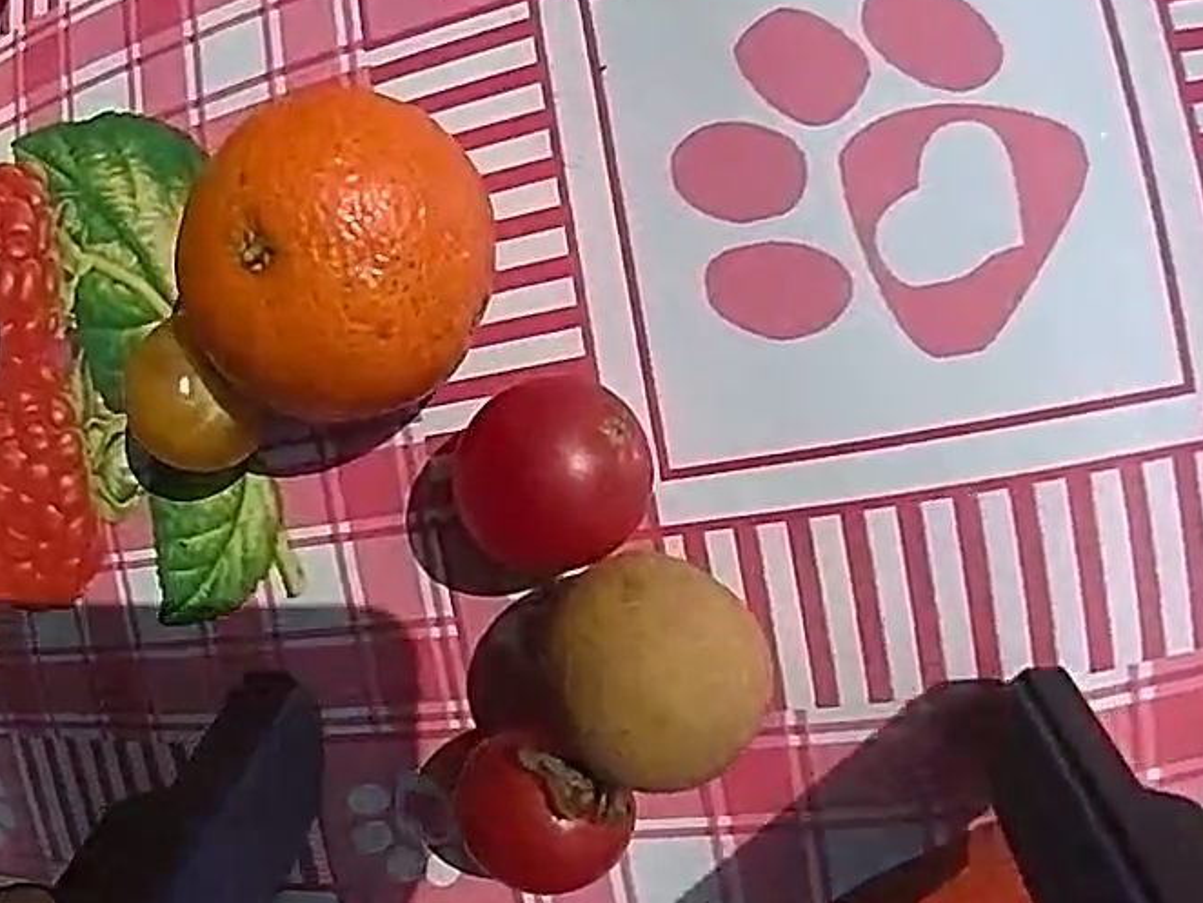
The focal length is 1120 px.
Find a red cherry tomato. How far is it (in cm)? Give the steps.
Position in the image: (553, 466)
Opposite edges: (457, 516), (642, 431)
Span in pixels = sqrt((642 - 457)**2 + (516 - 431)**2) = 204 px
Actual span ~ 2.3 cm
Distance = focal length * actual span / span in pixels = 1120 * 2.3 / 204 = 12.6 cm
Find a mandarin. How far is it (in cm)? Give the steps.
Position in the image: (340, 237)
Opposite edges: (275, 411), (394, 101)
Span in pixels = sqrt((394 - 275)**2 + (411 - 101)**2) = 332 px
Actual span ~ 3.7 cm
Distance = focal length * actual span / span in pixels = 1120 * 3.7 / 332 = 12.5 cm
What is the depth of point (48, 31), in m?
0.164
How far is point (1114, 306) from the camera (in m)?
0.121
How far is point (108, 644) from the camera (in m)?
0.163
